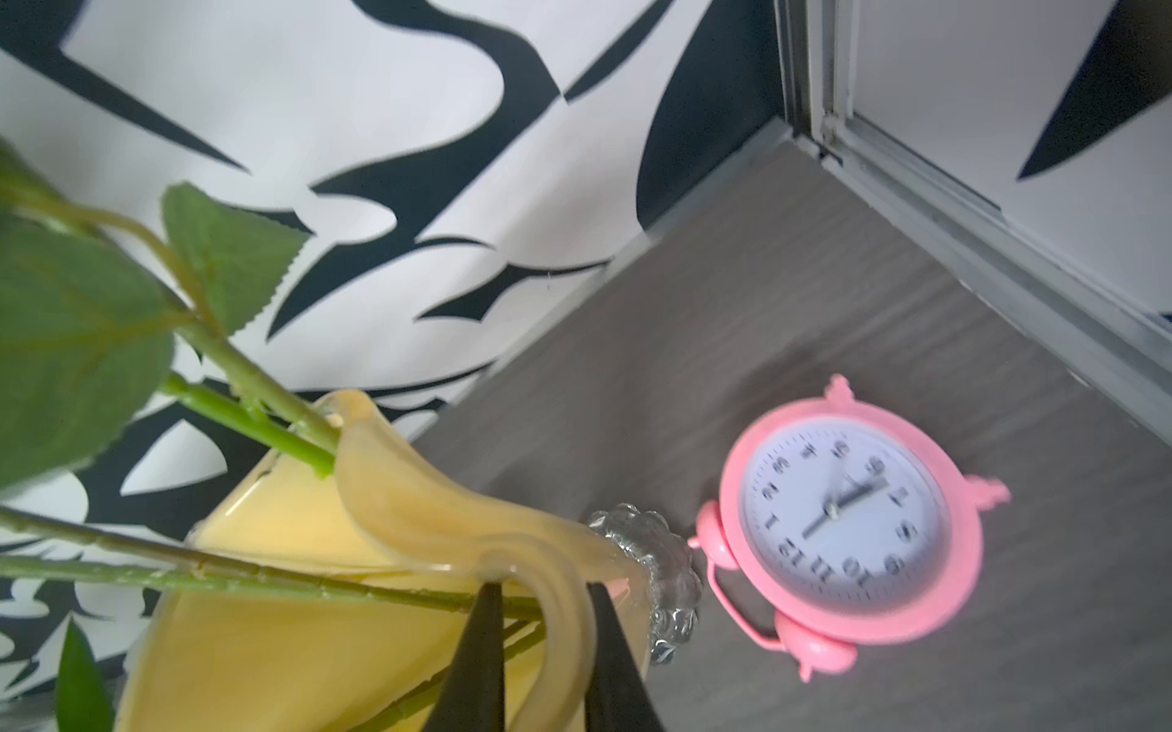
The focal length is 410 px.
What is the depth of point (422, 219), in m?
0.289
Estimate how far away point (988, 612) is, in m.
0.190
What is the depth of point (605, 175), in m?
0.321
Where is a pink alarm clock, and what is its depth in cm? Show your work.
Location: (844, 520)
Endpoints: (766, 648), (914, 426)
Size in pixels = sqrt((914 - 766)^2 + (648 - 426)^2) = 267 px
Actual size ≈ 13.3 cm
Depth = focal length * actual size / size in pixels = 410 * 13.3 / 267 = 20.4 cm
